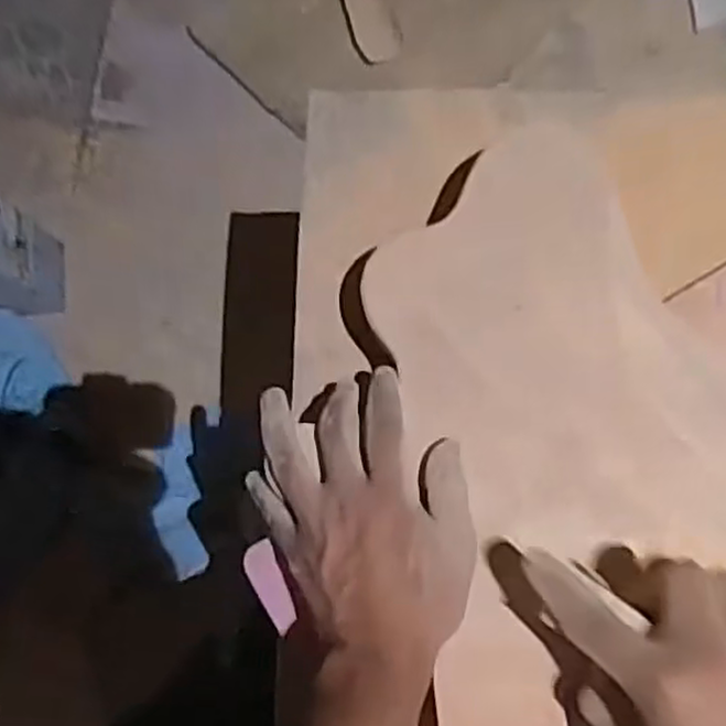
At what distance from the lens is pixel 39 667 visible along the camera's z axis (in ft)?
3.063

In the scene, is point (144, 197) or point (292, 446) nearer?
point (292, 446)

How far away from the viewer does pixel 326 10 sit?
102.6 centimetres

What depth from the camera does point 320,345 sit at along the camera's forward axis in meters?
0.525

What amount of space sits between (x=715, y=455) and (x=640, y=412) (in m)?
0.047

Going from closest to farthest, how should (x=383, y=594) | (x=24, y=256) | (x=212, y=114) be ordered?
(x=383, y=594), (x=24, y=256), (x=212, y=114)

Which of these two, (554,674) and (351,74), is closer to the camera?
(554,674)

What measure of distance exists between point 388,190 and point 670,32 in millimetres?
587

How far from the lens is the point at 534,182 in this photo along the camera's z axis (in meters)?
0.479

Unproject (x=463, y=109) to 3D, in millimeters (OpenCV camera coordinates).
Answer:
(63, -152, 554)

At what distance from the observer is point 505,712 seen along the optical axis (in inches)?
16.09

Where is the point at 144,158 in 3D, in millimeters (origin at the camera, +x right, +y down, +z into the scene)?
(-263, -232, 1032)

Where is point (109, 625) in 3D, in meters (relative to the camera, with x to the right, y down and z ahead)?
(-0.311, 0.321, 0.928)

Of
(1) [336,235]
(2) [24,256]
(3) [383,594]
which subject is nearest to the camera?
(3) [383,594]

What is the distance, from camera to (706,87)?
0.979 meters

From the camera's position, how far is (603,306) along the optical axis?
0.458 m

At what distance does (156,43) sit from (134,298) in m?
0.307

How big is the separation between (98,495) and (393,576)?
0.646 meters

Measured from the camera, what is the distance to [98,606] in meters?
0.934

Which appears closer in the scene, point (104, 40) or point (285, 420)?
point (285, 420)

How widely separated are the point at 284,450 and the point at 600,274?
199 mm

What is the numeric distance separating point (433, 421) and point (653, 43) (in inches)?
27.87

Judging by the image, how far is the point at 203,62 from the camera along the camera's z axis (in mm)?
1048
